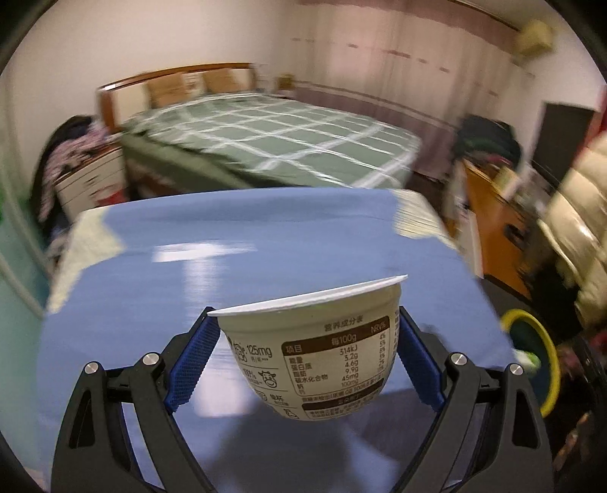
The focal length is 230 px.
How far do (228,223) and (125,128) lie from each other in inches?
75.47

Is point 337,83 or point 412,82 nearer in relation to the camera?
point 412,82

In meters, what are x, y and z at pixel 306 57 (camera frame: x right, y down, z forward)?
(0.072, -2.635, 2.380)

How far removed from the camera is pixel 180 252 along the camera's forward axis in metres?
0.261

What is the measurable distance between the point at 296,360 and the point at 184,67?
8.637ft

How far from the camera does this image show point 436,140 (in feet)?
7.227

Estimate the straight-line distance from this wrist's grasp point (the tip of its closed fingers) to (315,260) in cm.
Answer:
14.8

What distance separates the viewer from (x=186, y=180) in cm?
99.3

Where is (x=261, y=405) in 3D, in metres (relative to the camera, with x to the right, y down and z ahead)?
(-0.032, 0.126, 0.156)

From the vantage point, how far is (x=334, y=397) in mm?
76

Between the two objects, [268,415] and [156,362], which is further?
[268,415]

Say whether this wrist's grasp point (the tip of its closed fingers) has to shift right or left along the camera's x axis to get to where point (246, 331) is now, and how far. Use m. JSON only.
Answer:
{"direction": "left", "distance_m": 0.019}

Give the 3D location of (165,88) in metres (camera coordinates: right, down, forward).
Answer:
(-1.194, -1.427, 1.431)

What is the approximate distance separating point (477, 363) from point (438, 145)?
9.296 feet

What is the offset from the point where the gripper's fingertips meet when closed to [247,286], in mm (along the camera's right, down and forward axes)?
(-56, 4, 111)

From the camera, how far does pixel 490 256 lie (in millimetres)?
632

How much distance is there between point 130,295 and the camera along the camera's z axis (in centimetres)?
20.5

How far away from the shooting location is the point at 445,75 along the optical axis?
1.712 m

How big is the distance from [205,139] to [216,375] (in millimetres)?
1202

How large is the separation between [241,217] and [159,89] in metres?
2.093

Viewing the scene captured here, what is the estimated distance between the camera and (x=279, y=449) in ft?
0.428

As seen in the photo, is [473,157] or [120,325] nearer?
[120,325]

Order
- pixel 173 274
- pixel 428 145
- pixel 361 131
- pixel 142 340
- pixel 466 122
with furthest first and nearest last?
pixel 428 145 → pixel 466 122 → pixel 361 131 → pixel 173 274 → pixel 142 340

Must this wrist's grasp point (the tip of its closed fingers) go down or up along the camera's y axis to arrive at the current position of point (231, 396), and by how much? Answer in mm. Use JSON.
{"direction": "down", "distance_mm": 85}

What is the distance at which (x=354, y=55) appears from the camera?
2113mm

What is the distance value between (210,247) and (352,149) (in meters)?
1.056

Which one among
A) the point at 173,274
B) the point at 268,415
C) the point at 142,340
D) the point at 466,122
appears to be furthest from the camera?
the point at 466,122
